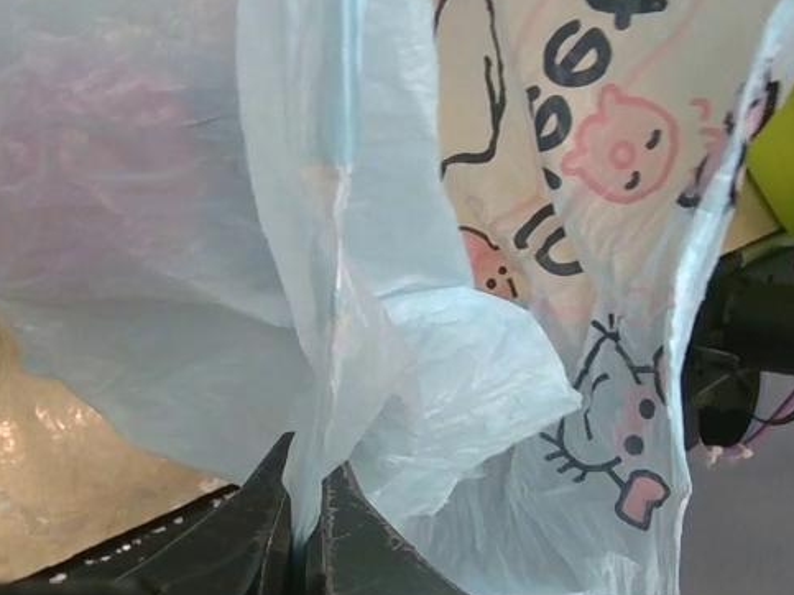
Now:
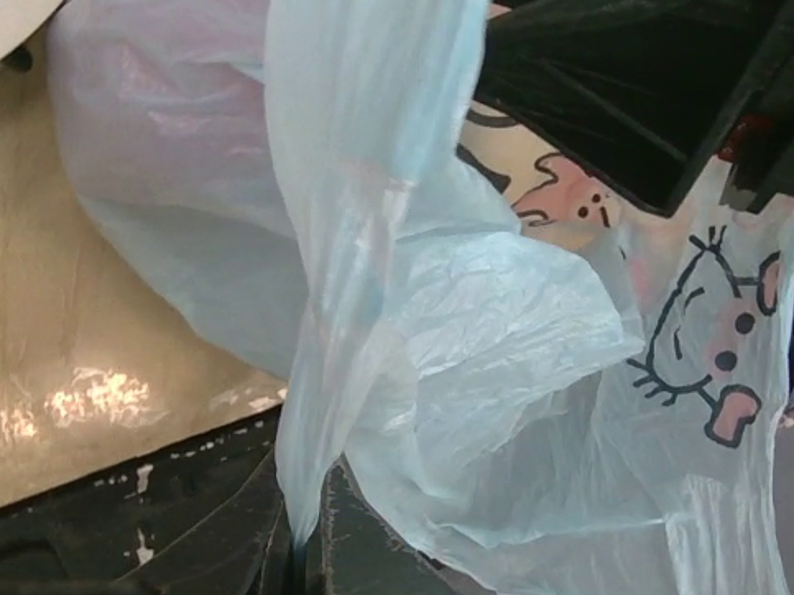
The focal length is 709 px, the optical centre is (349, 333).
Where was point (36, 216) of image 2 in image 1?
out of view
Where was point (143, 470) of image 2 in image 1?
[56, 580]
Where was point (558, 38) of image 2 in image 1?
moved
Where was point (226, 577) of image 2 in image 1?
on the gripper
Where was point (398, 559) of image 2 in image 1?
on the gripper
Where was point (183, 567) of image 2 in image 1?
on the gripper
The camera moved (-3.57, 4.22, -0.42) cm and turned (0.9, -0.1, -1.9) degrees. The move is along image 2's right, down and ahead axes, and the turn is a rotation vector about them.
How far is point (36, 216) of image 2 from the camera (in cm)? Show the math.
Match in image 1: out of view, so can't triangulate
Depth by eye: about 24.2 cm
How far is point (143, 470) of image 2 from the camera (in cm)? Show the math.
Match in image 1: (56, 580)
Lens distortion: small
Corrected for the turn = (56, 580) rotated by (-0.9, 0.1, 1.9) degrees = (48, 582)
Disparity in y = 582 - 470 = 112 px
Pixels from centre = 582 - 333 = 249 px
Depth = (focal length * move down - pixels from centre * move ahead) / disparity = (709 * 4.22 - 249 * (-0.42)) / 112 = (2991.98 - (-104.58)) / 112 = 3096.56 / 112 = 27.6 cm
